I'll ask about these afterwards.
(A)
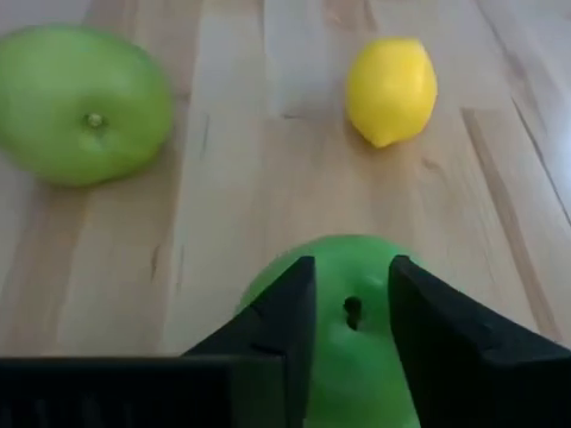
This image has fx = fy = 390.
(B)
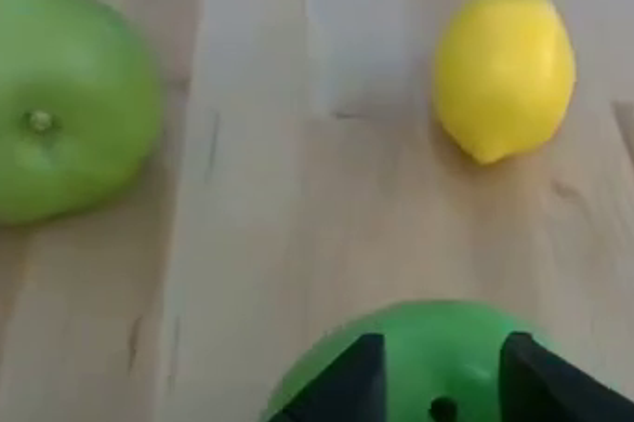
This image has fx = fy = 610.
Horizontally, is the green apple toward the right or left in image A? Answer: Left
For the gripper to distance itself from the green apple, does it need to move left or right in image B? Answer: Right
